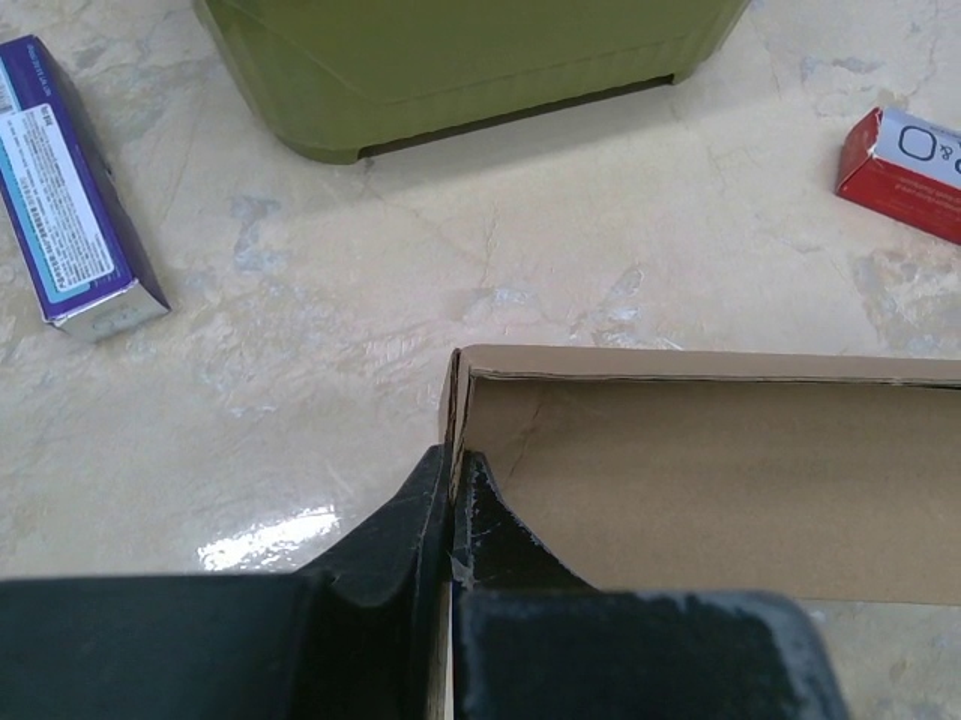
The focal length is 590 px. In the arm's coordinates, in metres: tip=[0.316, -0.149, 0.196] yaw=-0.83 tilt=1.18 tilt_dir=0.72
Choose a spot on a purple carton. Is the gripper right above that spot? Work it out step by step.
Purple carton: at (95, 281)
Spot straight below the gripper: (451, 518)
Offset right in the picture ≈ -0.192 m
Offset up in the picture ≈ 0.117 m
Picture right, in the arm's axes = (cos(yaw), sin(yaw)) = (cos(-0.83), sin(-0.83)) = (0.675, -0.738)
Picture up, in the arm's axes = (-sin(yaw), cos(yaw)) = (0.738, 0.675)
Move = offset right · picture right + offset up · picture up = -0.192 · (0.675, -0.738) + 0.117 · (0.738, 0.675) = (-0.043, 0.221) m
Target = tip + move = (0.316, -0.149) + (-0.043, 0.221) = (0.273, 0.072) m
Distance to move = √((-0.043)² + 0.221²) = 0.225 m
Lined up (within 0.02 m)? 0.225 ≥ 0.02, so no
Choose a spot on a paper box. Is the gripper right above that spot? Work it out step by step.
Paper box: at (799, 476)
Spot straight below the gripper: (451, 518)
Offset right in the picture ≈ 0.112 m
Offset up in the picture ≈ 0.002 m
Picture right, in the arm's axes = (cos(yaw), sin(yaw)) = (cos(-0.83), sin(-0.83)) = (0.675, -0.738)
Picture up, in the arm's axes = (-sin(yaw), cos(yaw)) = (0.738, 0.675)
Move = offset right · picture right + offset up · picture up = 0.112 · (0.675, -0.738) + 0.002 · (0.738, 0.675) = (0.077, -0.081) m
Target = tip + move = (0.316, -0.149) + (0.077, -0.081) = (0.393, -0.230) m
Distance to move = √(0.077² + (-0.081)²) = 0.112 m
Lined up (within 0.02 m)? 0.112 ≥ 0.02, so no
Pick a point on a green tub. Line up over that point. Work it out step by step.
Green tub: at (341, 75)
Spot straight below the gripper: (451, 518)
Offset right in the picture ≈ -0.062 m
Offset up in the picture ≈ 0.215 m
Picture right, in the arm's axes = (cos(yaw), sin(yaw)) = (cos(-0.83), sin(-0.83)) = (0.675, -0.738)
Picture up, in the arm's axes = (-sin(yaw), cos(yaw)) = (0.738, 0.675)
Move = offset right · picture right + offset up · picture up = -0.062 · (0.675, -0.738) + 0.215 · (0.738, 0.675) = (0.117, 0.191) m
Target = tip + move = (0.316, -0.149) + (0.117, 0.191) = (0.433, 0.042) m
Distance to move = √(0.117² + 0.191²) = 0.224 m
Lined up to begin with (within 0.02 m)? 0.224 ≥ 0.02, so no
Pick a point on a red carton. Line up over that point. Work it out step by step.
Red carton: at (898, 171)
Spot straight below the gripper: (451, 518)
Offset right in the picture ≈ 0.283 m
Offset up in the picture ≈ 0.214 m
Picture right, in the arm's axes = (cos(yaw), sin(yaw)) = (cos(-0.83), sin(-0.83)) = (0.675, -0.738)
Picture up, in the arm's axes = (-sin(yaw), cos(yaw)) = (0.738, 0.675)
Move = offset right · picture right + offset up · picture up = 0.283 · (0.675, -0.738) + 0.214 · (0.738, 0.675) = (0.349, -0.064) m
Target = tip + move = (0.316, -0.149) + (0.349, -0.064) = (0.665, -0.213) m
Distance to move = √(0.349² + (-0.064)²) = 0.355 m
Lined up to begin with (within 0.02 m)? 0.355 ≥ 0.02, so no
